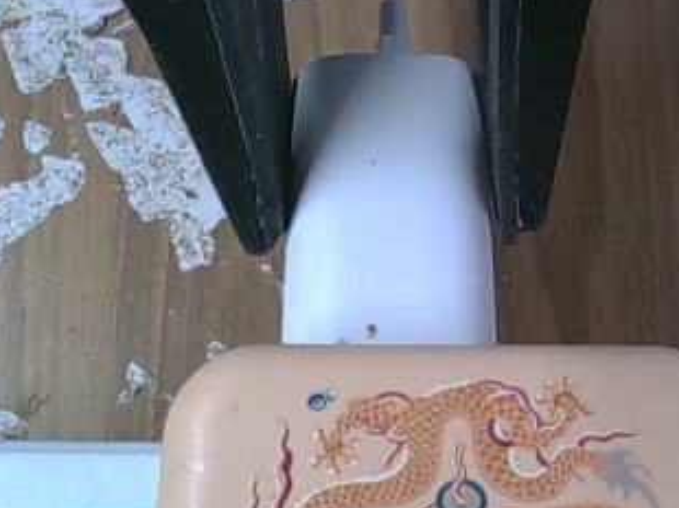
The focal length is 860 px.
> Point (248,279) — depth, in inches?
7.0 inches.
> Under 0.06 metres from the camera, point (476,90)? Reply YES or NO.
NO.
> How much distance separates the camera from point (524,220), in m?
0.107 metres.
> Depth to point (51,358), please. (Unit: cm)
17.6 centimetres.
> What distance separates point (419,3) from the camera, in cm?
20.0 centimetres.
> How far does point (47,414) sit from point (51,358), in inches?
0.4 inches.
